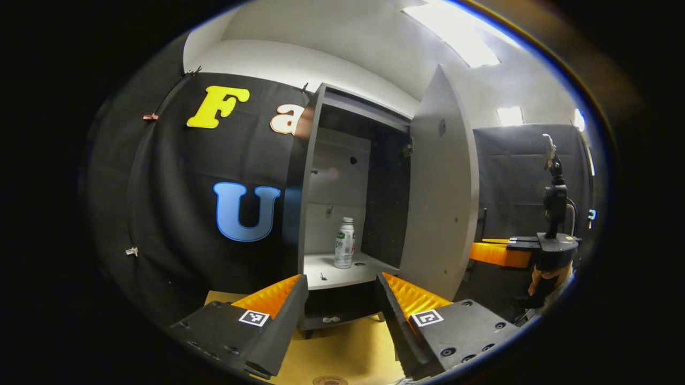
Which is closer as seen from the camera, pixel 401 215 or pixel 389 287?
pixel 389 287

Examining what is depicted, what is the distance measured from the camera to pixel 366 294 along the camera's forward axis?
63.2 centimetres

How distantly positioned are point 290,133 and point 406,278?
89.2cm

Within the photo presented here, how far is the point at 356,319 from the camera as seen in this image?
0.452 m

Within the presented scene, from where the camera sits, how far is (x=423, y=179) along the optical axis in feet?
1.487

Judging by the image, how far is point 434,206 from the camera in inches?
15.29

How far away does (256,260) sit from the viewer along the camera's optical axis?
691 mm

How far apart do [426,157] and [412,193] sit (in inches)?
5.46

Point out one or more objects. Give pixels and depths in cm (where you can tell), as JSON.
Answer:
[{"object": "round coaster", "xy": [329, 380]}, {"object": "bottle", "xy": [344, 249], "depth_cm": 54.0}, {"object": "cabinet shelf", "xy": [342, 274], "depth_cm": 49.9}]

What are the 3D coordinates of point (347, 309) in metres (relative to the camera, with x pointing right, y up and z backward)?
(0.026, -0.493, -0.516)

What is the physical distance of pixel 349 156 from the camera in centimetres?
74.4

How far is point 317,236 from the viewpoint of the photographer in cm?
68.3

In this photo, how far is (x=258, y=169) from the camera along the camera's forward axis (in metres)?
0.723

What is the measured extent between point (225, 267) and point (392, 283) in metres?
0.819

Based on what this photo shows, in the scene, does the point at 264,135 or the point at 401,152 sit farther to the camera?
the point at 264,135

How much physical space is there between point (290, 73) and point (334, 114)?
83.4 cm

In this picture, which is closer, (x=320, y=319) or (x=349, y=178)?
(x=320, y=319)

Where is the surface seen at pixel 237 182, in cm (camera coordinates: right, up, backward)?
(-45.8, 6.7, -66.8)
